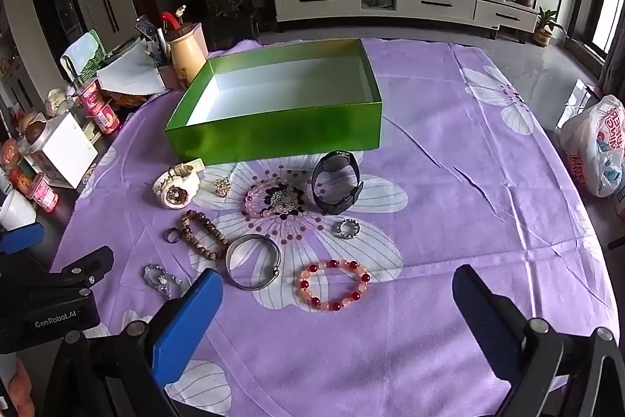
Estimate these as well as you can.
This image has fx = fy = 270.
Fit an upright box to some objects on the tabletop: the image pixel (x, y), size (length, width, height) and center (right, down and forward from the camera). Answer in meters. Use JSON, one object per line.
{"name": "black smart band", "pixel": [335, 160], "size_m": [0.065, 0.057, 0.028], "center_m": [0.027, -0.027, 0.297]}

